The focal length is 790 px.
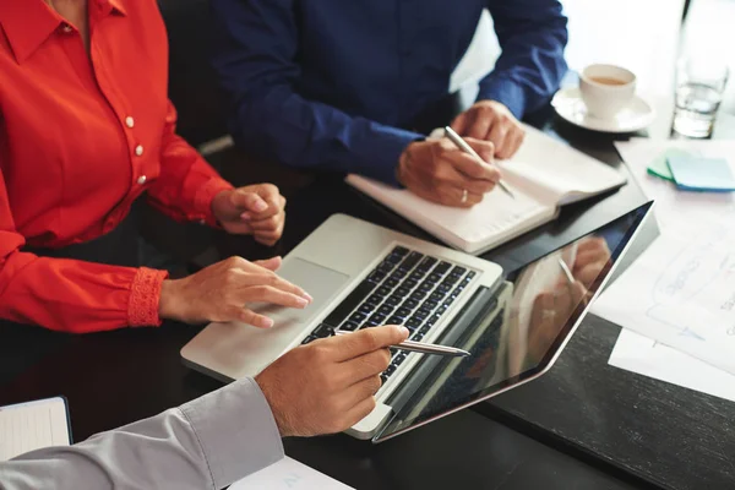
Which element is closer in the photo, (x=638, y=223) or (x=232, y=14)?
(x=638, y=223)

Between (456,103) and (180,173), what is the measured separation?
0.56 metres

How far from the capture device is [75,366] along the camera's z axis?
0.95 m

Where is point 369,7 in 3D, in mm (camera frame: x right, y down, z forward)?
(3, -428, 1432)

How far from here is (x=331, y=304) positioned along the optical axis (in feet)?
3.29

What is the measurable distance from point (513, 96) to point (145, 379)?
85 centimetres

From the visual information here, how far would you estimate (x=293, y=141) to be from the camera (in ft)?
4.45

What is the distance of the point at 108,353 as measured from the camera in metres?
0.97

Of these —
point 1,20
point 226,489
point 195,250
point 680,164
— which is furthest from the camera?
point 195,250

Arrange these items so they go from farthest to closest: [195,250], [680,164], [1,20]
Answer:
1. [195,250]
2. [680,164]
3. [1,20]

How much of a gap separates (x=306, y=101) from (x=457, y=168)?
0.34m

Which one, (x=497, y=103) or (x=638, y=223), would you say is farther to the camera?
(x=497, y=103)

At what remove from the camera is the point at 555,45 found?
62.2 inches

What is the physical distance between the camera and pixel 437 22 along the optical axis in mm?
1516

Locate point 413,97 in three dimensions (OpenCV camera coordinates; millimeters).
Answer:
(93, -298, 1602)

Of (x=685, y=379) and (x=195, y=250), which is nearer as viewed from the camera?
(x=685, y=379)

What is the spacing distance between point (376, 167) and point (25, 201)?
533 mm

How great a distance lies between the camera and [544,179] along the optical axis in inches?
48.4

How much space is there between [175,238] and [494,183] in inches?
33.6

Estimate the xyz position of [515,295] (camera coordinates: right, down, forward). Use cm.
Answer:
(19, 7, 102)

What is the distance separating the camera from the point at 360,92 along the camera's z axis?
1.53 m

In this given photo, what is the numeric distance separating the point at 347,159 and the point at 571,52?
146 cm

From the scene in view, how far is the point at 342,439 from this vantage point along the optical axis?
0.84 metres
